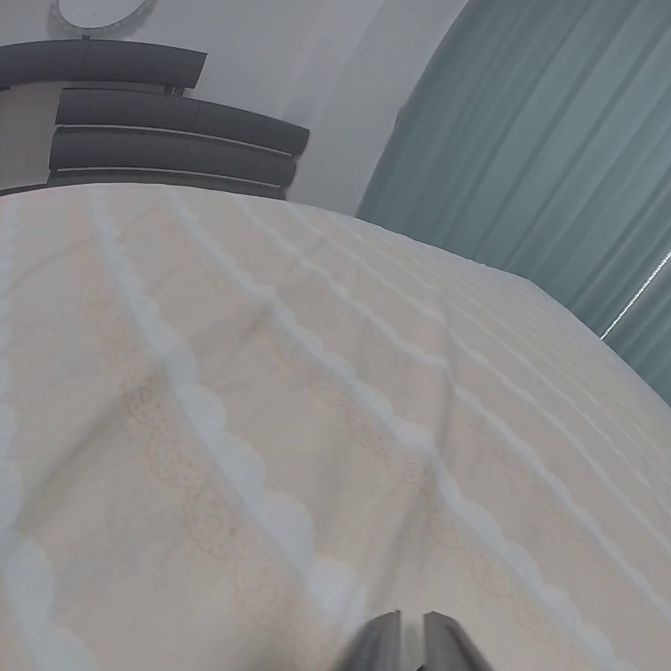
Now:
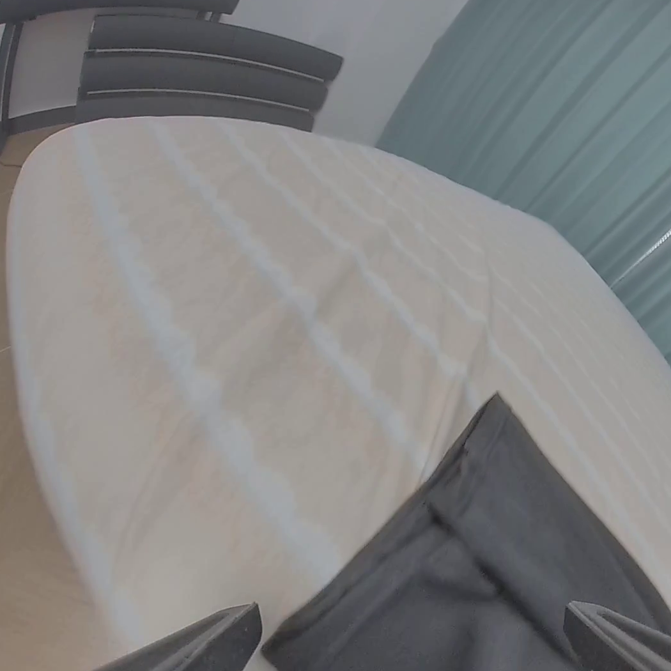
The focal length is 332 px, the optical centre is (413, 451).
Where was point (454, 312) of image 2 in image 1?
[367, 440]
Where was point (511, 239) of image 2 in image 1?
[485, 298]
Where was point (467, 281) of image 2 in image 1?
[407, 368]
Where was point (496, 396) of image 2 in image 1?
[444, 640]
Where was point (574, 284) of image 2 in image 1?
[568, 343]
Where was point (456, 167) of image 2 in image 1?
[430, 234]
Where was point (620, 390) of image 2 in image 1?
[651, 486]
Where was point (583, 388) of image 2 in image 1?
[609, 514]
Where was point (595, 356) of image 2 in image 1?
[613, 443]
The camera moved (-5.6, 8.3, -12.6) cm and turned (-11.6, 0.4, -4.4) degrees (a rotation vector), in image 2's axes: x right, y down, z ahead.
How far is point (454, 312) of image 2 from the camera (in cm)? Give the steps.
Match in image 1: (367, 440)
Lens distortion: too large to triangulate
Depth by eye ≈ 27.0 cm
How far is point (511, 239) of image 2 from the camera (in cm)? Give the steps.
Match in image 1: (485, 298)
Lens distortion: too large to triangulate
Depth by eye ≈ 54.2 cm
